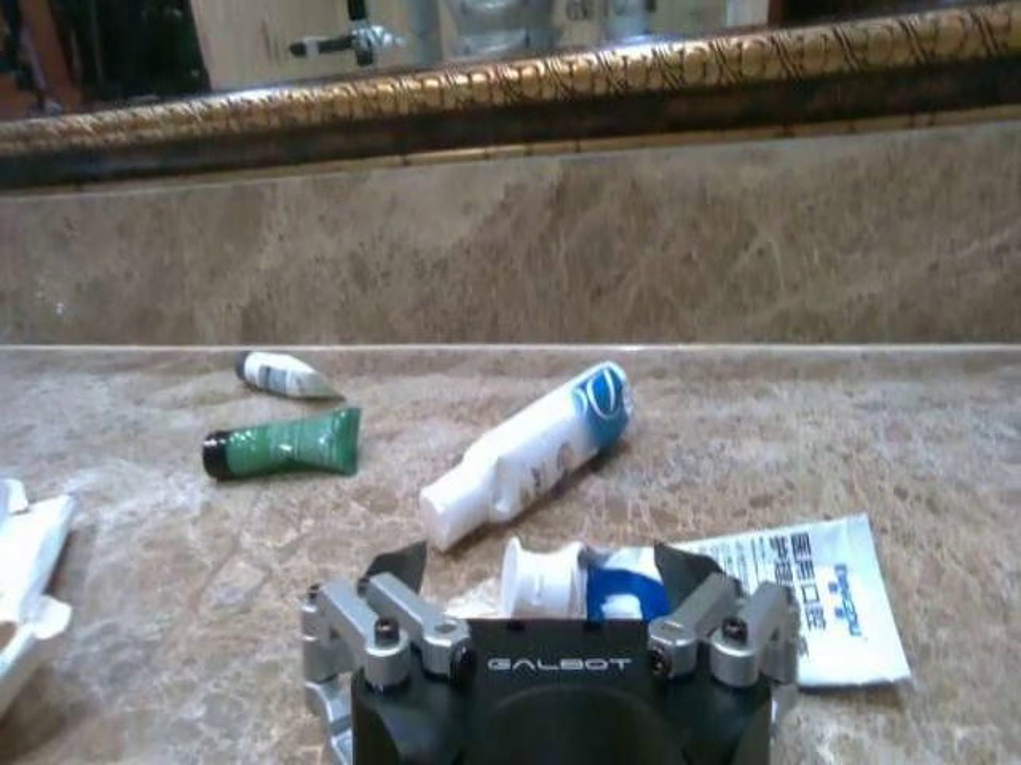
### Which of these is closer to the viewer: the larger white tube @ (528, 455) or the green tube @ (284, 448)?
The larger white tube

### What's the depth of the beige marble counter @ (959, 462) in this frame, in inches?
11.7 inches

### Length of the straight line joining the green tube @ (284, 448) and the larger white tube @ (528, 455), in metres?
0.168 metres

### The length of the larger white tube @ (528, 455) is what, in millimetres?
140 millimetres

